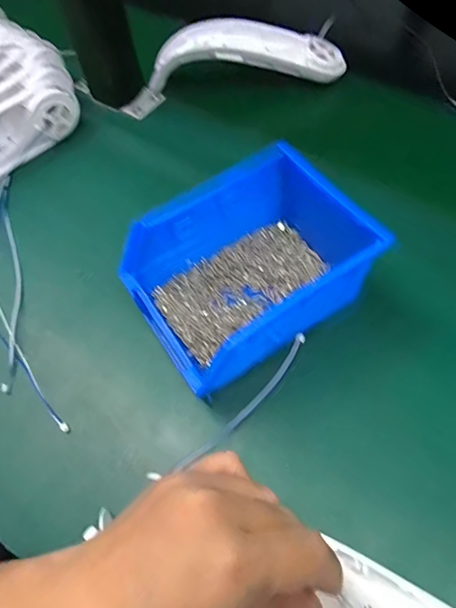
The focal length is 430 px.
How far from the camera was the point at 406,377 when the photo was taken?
28.9 centimetres

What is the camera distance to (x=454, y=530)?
9.32 inches

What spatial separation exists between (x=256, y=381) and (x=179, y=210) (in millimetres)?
121

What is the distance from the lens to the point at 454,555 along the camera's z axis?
23.0 cm

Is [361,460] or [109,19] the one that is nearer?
[361,460]

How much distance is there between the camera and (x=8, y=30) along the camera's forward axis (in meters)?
0.445

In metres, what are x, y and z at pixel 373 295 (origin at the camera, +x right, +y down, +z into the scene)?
(0.109, -0.006, 0.325)

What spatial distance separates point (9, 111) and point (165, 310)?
0.823ft

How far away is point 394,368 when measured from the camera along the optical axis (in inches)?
11.53

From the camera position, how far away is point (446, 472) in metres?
0.255

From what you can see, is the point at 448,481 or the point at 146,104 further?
the point at 146,104

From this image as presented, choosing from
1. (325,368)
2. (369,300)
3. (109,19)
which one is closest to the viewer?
(325,368)

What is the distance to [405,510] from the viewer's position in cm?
24.6

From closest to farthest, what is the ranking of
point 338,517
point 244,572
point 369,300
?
point 244,572 → point 338,517 → point 369,300

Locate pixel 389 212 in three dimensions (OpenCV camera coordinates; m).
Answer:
(0.136, -0.077, 0.363)

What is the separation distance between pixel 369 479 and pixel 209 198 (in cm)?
20.0

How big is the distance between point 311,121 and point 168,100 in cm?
16.5

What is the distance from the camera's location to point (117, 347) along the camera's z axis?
1.047 ft

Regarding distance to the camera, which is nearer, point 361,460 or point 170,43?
point 361,460

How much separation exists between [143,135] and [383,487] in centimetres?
37.5

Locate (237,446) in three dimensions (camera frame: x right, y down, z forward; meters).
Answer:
(0.006, 0.088, 0.269)

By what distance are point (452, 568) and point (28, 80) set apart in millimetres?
492

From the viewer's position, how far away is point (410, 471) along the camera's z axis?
0.257m
